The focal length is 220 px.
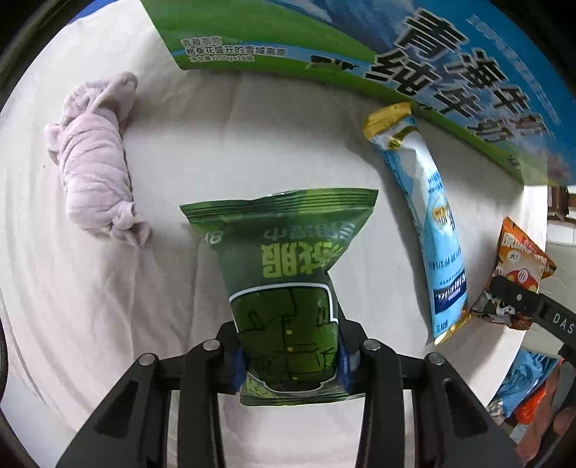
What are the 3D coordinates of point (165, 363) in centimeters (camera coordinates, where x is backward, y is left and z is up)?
(-6.6, 4.9, -4.7)

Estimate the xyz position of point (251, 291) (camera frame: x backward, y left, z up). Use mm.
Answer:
(-74, 14, -17)

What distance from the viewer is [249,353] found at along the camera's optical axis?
7.7 centimetres

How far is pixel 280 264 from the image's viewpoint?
0.074m

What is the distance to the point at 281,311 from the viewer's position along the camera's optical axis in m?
0.074

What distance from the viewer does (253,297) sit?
7.4cm

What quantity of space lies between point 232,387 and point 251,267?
4.4 centimetres

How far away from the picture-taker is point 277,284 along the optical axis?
74mm

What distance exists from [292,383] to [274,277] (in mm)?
46

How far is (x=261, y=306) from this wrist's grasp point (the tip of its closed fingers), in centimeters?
5.9

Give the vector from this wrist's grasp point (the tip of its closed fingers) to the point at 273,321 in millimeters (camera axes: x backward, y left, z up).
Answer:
(56, 7, 7)

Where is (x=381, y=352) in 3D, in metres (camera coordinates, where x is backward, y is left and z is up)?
(-0.069, -0.033, -0.040)

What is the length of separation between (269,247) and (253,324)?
0.094 feet

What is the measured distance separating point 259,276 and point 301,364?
3.8 cm

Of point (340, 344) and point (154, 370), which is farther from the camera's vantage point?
point (340, 344)

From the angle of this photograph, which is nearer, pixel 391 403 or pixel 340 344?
pixel 391 403

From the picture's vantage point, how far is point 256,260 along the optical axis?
0.246ft

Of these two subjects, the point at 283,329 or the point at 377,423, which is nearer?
the point at 377,423

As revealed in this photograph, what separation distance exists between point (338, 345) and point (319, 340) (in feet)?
0.034

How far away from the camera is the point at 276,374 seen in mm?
76

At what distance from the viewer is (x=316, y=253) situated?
0.245 ft

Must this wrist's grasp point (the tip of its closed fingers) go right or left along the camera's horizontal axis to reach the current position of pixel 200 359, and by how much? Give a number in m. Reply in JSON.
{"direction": "left", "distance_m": 0.032}

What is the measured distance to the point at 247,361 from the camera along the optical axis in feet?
0.255
